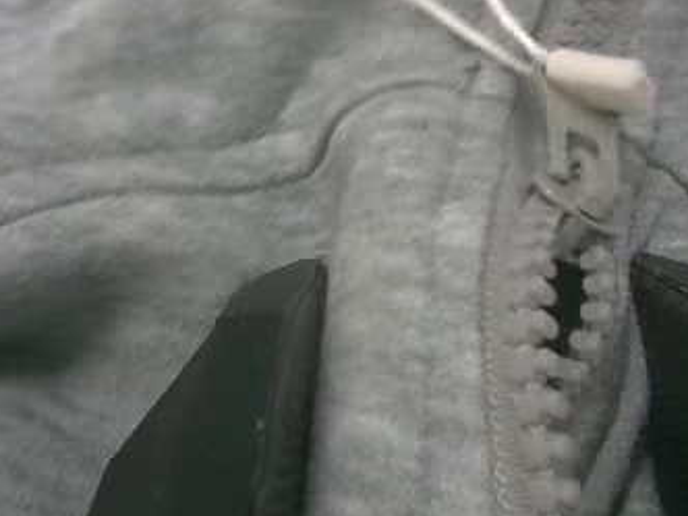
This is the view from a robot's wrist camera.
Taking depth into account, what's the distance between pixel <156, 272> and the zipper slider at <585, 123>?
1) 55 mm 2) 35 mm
1)

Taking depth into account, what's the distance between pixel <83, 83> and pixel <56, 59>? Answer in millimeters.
6 mm

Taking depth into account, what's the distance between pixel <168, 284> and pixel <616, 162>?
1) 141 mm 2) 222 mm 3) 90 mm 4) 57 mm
4)

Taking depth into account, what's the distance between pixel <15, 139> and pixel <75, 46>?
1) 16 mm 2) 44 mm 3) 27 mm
1)

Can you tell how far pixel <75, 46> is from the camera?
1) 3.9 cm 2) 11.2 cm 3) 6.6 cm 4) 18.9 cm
2)

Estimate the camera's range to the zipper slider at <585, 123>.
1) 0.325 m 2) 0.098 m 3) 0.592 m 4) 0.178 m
2)

